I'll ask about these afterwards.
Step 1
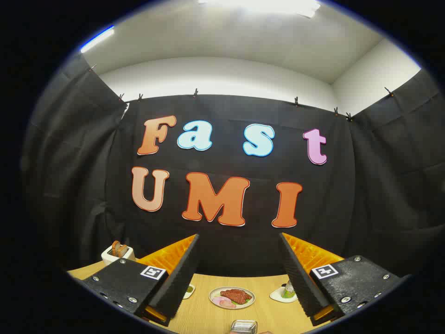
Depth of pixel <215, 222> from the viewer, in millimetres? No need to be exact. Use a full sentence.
Pixel <215, 222> sits 771 mm from the camera.

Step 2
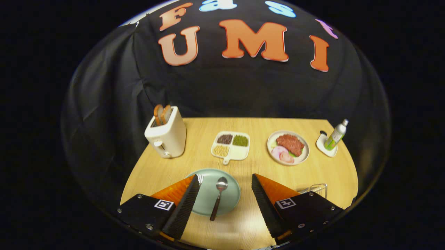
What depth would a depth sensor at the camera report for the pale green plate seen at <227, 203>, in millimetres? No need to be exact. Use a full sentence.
The pale green plate seen at <227, 203> lies at roughly 277 mm from the camera.

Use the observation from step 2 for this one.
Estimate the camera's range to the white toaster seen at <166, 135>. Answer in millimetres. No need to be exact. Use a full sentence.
Measured from the camera, the white toaster seen at <166, 135> is 366 mm away.

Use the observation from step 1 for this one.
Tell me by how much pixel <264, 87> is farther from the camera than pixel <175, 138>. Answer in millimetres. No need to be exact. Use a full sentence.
Along the optical axis, pixel <264, 87> is offset behind pixel <175, 138> by 426 mm.

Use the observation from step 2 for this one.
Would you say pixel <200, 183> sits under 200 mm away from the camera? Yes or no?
No

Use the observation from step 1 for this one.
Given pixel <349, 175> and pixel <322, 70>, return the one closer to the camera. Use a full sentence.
For pixel <349, 175> versus pixel <322, 70>, closer to the camera is pixel <349, 175>.

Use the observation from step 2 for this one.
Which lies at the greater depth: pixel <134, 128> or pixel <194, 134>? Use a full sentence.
Between pixel <134, 128> and pixel <194, 134>, the object deeper in the scene is pixel <134, 128>.

